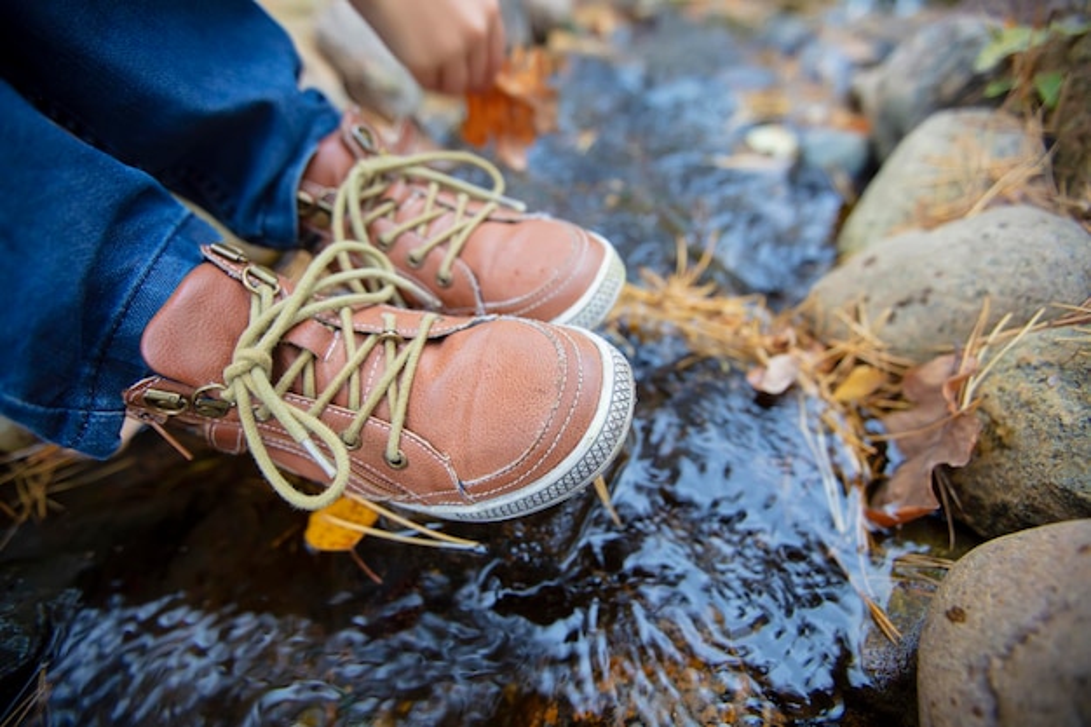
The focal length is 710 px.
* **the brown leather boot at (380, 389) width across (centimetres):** 10.0
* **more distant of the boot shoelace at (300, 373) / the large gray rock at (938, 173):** large gray rock
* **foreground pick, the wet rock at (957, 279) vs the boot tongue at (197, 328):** boot tongue
